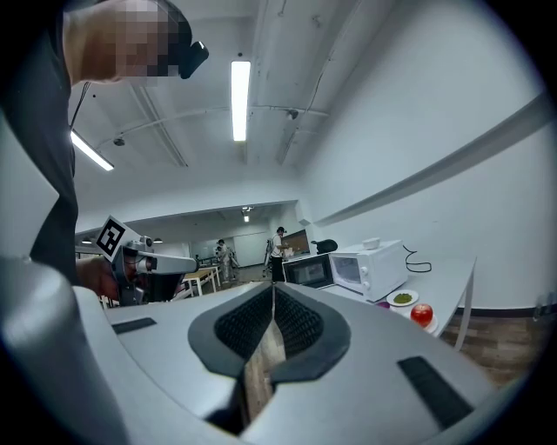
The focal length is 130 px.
distance camera point (321, 177) -> around 8ft
Tell me if point (320, 174) is farther away than point (183, 262). -> yes
Distance of point (274, 147) from camera < 6ft? -> no
Looking at this photo, is point (331, 308) or point (221, 130) farther from where the picture was taken? -> point (221, 130)
